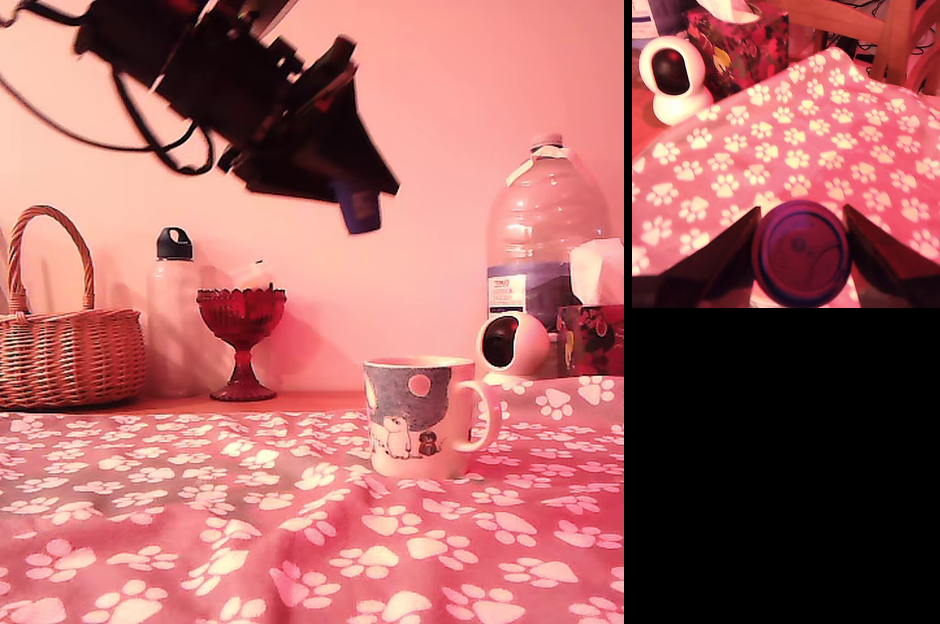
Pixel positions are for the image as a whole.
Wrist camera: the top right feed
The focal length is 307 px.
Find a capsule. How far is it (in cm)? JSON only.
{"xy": [800, 251], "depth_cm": 10.6}
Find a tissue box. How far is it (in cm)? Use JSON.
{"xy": [738, 39], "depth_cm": 38.5}
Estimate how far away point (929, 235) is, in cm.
34.0
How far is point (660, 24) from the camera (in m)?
0.426
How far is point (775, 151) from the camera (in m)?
0.417
